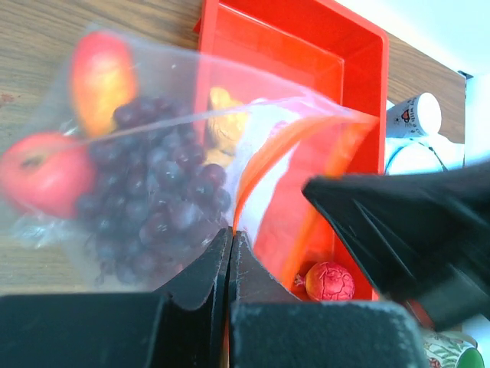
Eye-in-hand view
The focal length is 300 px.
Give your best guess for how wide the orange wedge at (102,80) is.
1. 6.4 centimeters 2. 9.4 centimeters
1
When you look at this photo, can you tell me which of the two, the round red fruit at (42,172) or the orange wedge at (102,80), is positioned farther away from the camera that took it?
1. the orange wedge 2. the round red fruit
1
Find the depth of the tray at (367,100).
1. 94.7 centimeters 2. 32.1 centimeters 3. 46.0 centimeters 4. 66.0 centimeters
3
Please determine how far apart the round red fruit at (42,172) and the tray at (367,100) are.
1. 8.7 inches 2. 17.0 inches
2
